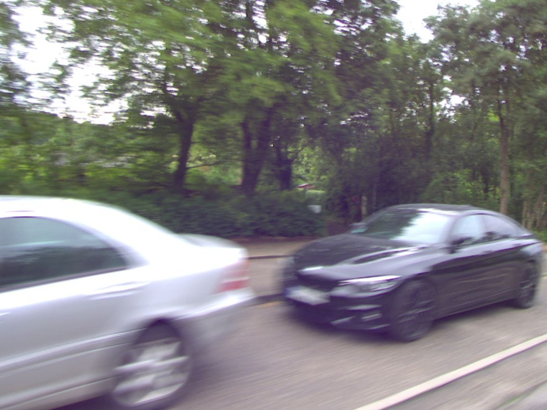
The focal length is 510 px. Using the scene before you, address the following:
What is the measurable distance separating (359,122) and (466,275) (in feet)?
37.9

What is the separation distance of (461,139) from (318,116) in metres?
10.7

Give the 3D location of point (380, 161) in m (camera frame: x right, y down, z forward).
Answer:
(6.04, -2.39, 28.67)

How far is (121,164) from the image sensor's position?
16.6 m

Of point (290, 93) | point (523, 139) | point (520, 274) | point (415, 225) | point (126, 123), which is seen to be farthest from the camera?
point (523, 139)

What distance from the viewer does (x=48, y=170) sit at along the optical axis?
614 inches

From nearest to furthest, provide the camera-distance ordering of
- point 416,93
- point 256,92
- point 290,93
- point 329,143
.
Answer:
point 256,92
point 290,93
point 416,93
point 329,143

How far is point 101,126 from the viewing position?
16.9 metres

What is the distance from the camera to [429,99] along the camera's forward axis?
69.6ft

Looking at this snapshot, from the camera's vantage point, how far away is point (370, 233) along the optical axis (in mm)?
6833

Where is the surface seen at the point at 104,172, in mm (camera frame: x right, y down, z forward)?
(-5490, -1023, 16626)

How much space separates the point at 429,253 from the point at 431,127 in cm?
1860

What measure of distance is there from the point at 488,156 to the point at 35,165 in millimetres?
20482

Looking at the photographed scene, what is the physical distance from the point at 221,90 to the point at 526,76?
10166 millimetres

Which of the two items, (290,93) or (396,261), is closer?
(396,261)

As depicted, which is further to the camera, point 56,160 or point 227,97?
point 56,160

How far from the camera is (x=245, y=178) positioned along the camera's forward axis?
2048 centimetres

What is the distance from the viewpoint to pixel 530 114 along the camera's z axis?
52.2 ft

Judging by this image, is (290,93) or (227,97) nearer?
(227,97)

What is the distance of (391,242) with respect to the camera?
5.94m

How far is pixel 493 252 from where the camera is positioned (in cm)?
648

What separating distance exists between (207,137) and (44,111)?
18.8 feet

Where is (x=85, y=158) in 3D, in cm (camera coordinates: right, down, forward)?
(-640, -152, 1740)
